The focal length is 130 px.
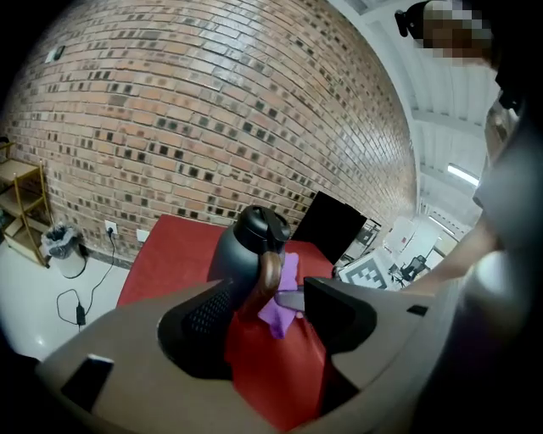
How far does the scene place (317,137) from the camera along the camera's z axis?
0.69 meters

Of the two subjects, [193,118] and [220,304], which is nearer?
[220,304]

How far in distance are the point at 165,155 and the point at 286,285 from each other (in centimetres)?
70.7

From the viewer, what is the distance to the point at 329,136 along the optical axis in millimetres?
711

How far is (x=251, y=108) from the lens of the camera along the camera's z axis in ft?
1.67

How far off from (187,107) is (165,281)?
2.183ft

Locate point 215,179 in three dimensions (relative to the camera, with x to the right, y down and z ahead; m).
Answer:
(-0.269, -0.172, 0.624)

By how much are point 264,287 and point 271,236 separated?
0.215ft

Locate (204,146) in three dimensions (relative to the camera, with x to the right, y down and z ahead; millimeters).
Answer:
(-297, -313, 528)

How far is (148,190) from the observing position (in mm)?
515

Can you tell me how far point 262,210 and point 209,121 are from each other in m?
0.56

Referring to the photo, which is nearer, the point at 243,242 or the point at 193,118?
the point at 243,242

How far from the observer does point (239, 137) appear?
1.853 ft

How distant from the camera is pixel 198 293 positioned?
0.06 metres

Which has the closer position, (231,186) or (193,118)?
(193,118)

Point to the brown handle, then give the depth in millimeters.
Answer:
[268, 274], 140 millimeters

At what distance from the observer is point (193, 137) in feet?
1.62

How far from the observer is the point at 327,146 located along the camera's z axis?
0.75 meters
